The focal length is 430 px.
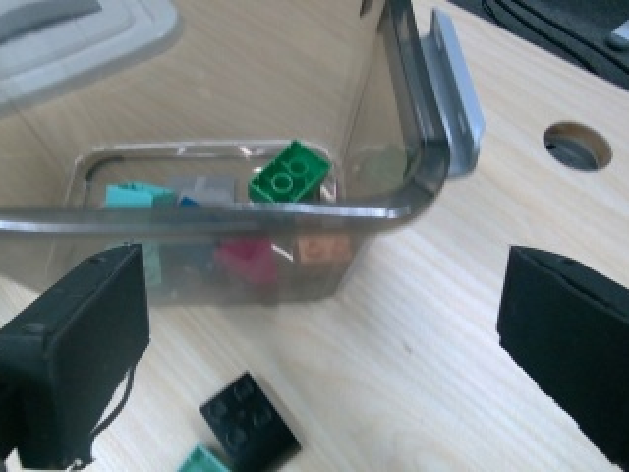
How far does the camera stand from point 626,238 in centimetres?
30.4

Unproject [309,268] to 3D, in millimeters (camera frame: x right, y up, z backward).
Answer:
(-3, -16, -211)

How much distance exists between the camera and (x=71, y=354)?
6.2 cm

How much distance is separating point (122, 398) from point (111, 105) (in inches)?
7.69

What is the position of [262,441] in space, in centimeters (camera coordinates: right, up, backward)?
(-2.6, -10.2, -21.1)

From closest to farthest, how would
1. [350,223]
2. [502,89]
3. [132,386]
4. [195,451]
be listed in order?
[350,223] < [195,451] < [132,386] < [502,89]

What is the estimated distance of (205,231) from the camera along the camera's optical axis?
141 mm

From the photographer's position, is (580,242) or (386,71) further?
(580,242)

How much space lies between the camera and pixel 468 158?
0.586ft

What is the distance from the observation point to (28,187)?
264mm

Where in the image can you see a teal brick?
(203, 461)

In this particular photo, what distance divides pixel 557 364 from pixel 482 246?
8.82 inches

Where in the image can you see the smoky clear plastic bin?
(380,211)

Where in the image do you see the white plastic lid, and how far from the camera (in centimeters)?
(65, 50), 24.7 centimeters

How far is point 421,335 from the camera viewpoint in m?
0.26

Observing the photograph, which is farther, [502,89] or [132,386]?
[502,89]

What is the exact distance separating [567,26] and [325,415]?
67.23 inches

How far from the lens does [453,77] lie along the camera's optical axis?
0.19 metres

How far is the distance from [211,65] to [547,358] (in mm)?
255

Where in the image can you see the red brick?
[248, 260]

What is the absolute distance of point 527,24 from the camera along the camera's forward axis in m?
1.49
